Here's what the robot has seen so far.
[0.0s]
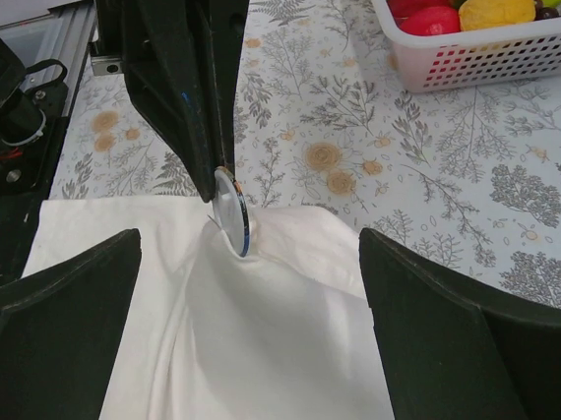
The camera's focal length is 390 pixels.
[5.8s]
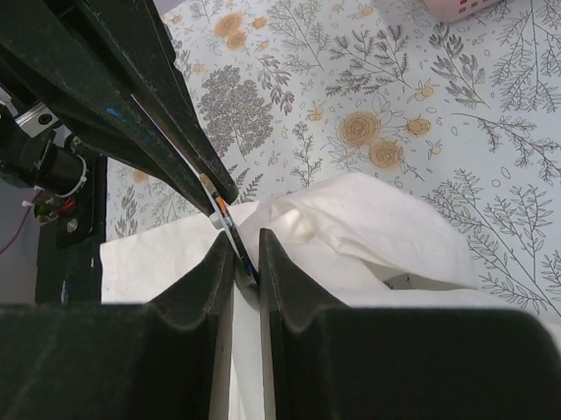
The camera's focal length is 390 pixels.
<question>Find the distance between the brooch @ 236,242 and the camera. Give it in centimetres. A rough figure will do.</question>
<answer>13</answer>
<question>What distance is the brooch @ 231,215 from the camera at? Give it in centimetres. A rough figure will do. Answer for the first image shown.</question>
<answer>17</answer>
